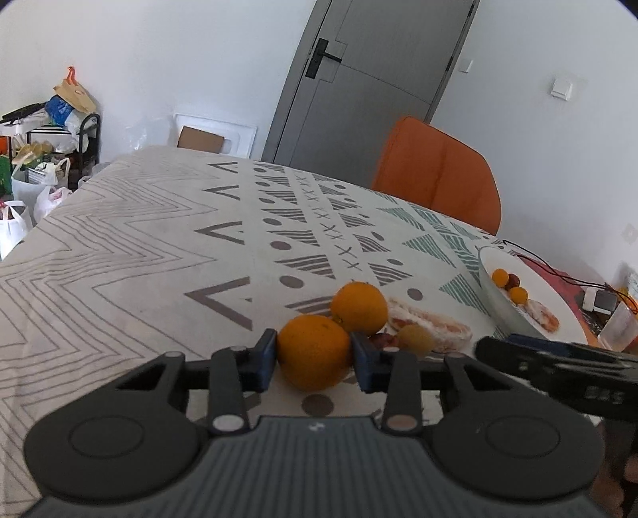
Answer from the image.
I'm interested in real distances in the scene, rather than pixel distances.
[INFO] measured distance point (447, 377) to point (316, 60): 160.6 centimeters.
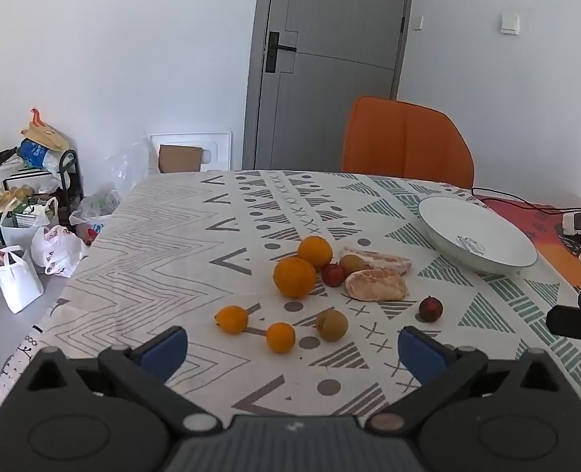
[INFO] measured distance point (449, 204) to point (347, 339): 35.1 centimeters.
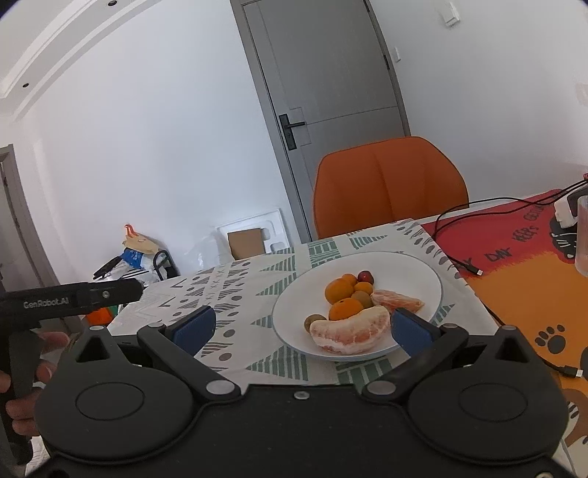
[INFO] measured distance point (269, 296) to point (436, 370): 38.4 centimeters.
